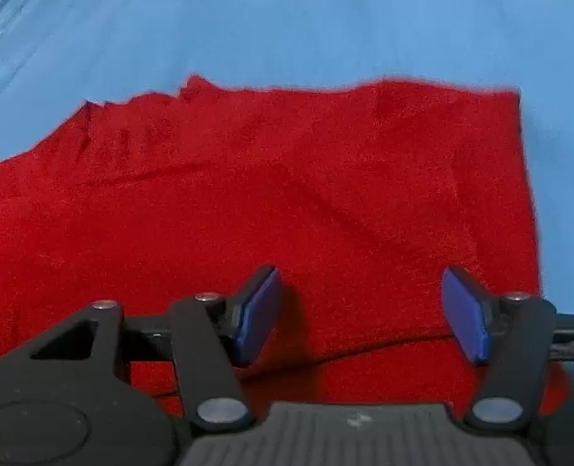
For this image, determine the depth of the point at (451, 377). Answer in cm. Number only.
13.7
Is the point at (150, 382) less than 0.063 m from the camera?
no
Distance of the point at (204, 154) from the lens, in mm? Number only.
228
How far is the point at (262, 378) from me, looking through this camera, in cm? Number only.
15.6
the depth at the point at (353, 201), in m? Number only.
0.189
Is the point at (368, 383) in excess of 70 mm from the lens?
yes
